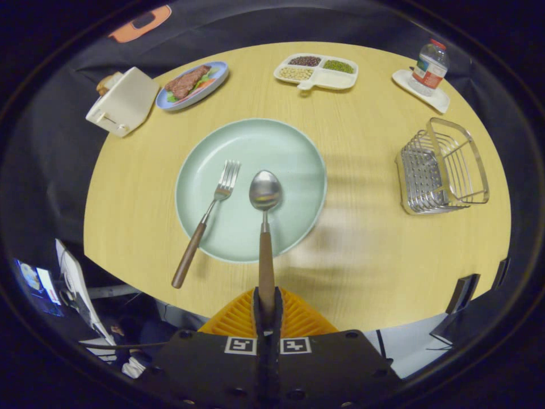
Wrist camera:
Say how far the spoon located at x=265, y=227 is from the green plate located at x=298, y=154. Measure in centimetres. I'd say 11.6 cm.
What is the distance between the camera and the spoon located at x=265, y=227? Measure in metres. About 0.183 m from the camera.
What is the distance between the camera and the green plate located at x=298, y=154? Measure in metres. The green plate located at x=298, y=154 sits about 0.225 m away.
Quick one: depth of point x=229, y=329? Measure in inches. 3.0 in or so.
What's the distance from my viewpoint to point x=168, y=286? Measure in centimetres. Looks like 24.0 cm.
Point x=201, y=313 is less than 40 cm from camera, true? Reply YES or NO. YES
